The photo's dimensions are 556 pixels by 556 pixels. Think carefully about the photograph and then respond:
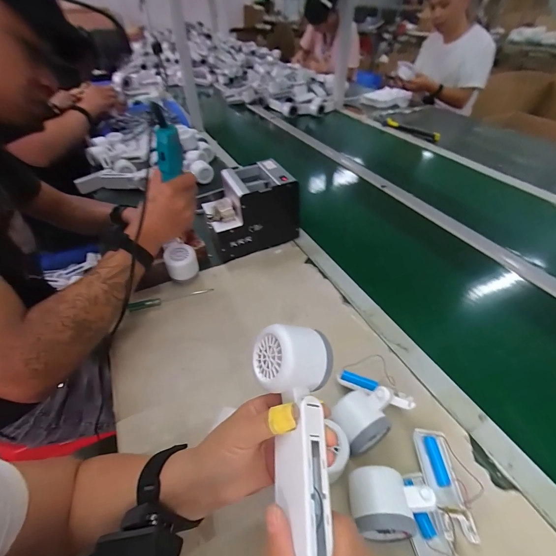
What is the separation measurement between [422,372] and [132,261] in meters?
0.465

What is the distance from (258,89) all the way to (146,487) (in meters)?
1.507

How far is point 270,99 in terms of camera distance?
131.0cm

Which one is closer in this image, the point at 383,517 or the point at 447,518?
the point at 383,517

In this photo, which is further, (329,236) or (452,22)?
(452,22)

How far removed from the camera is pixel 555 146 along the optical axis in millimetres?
1410

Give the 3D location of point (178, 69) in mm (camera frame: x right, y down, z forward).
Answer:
(-506, -1064, 1553)

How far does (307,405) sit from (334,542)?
3.38 inches

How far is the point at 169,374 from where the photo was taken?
1.513ft

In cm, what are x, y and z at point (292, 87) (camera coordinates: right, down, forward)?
(5.9, -80.9, 129.1)

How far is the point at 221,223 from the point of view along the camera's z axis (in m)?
0.605

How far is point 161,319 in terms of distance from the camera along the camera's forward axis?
21.16 inches

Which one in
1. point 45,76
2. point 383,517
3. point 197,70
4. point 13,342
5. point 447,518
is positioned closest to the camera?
point 383,517

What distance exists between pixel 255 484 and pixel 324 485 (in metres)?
0.074

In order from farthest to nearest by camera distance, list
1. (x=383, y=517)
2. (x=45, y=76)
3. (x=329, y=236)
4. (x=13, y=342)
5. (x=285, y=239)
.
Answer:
(x=329, y=236)
(x=285, y=239)
(x=45, y=76)
(x=13, y=342)
(x=383, y=517)

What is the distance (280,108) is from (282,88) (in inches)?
3.79

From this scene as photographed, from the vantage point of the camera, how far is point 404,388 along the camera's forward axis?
42.5 cm

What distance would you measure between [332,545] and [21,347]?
390 mm

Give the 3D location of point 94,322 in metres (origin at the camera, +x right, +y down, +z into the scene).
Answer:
(-0.250, 0.060, 0.416)

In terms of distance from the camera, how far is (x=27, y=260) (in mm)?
527

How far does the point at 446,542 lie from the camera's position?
0.302 metres

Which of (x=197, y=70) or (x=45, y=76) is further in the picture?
(x=197, y=70)

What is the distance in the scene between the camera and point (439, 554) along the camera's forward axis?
0.293 meters
